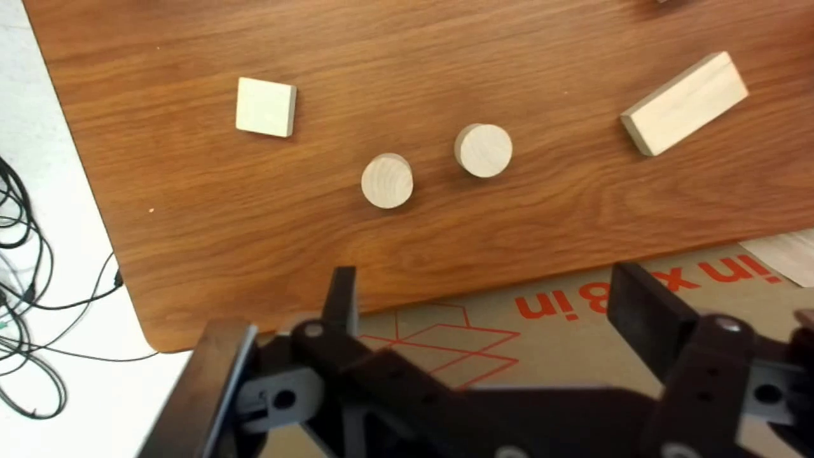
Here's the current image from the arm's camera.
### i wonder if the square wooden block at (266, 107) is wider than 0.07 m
No.

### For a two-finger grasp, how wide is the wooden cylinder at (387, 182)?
0.029 m.

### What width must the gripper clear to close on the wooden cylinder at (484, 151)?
0.031 m.

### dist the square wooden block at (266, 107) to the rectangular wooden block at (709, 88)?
0.248 m.

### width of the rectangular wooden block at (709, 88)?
0.031 m.

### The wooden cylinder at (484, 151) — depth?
0.252 m.

